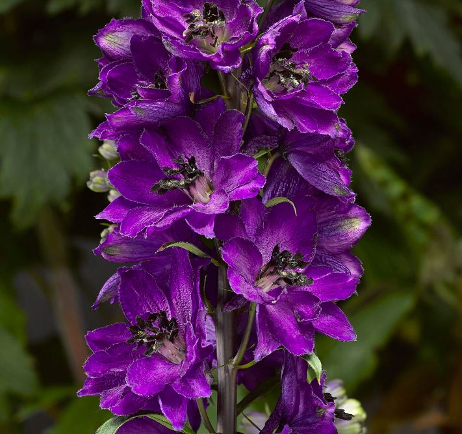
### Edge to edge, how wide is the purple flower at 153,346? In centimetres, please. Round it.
4 cm

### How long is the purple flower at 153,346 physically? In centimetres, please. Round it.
6 cm

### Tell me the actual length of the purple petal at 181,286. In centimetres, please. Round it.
3 cm

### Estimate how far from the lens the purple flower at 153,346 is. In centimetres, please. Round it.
37 cm

